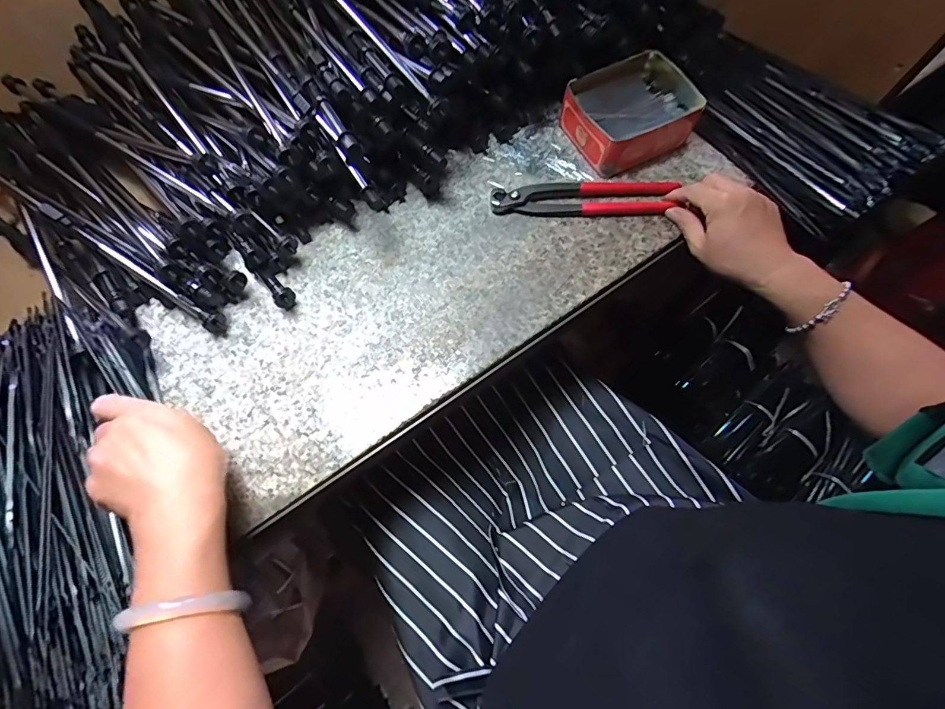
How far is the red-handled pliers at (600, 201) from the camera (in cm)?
46.4
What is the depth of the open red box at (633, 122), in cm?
47.5
